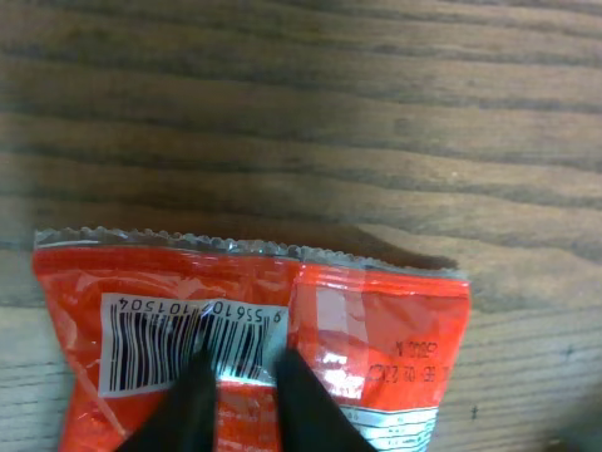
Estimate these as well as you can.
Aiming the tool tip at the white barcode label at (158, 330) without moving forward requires 0.7 inches to the left and 0.4 inches up.
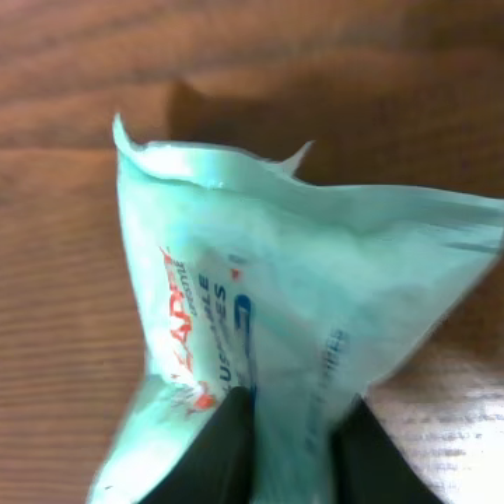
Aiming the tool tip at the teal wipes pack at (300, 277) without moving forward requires 0.2 inches to the right and 0.8 inches up.
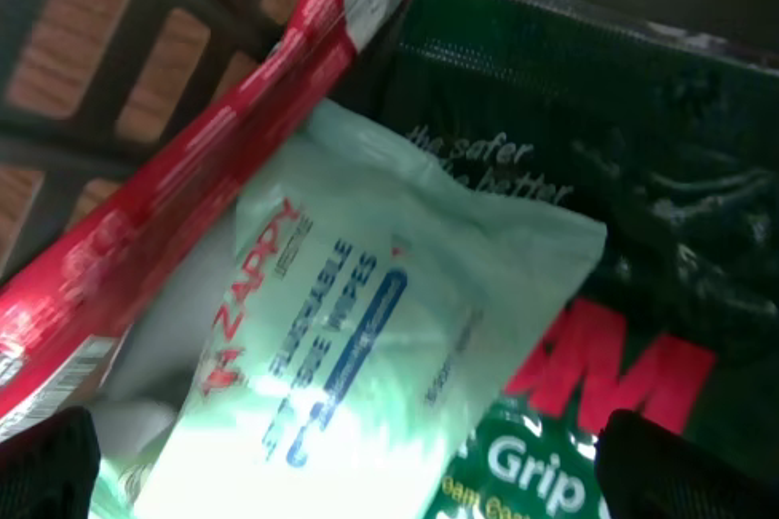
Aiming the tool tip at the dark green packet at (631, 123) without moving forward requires 2.7 inches to the right and 1.8 inches up.
